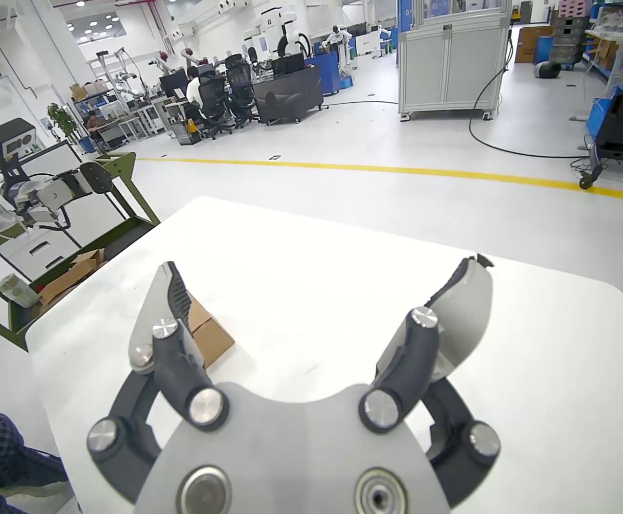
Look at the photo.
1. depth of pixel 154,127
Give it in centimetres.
In camera coordinates, pixel 154,127 has a depth of 413.3 centimetres.
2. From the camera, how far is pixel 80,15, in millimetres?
The estimated depth of pixel 80,15 from the camera is 3757 millimetres.
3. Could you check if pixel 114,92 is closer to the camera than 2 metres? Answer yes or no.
No
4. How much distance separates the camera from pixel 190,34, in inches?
Pixel 190,34 appears at a camera distance of 197.9 inches.
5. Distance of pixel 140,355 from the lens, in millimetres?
Pixel 140,355 lies at roughly 76 millimetres from the camera.
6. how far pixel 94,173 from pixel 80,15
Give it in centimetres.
distance from pixel 94,173 to pixel 80,15 is roughly 671.6 centimetres
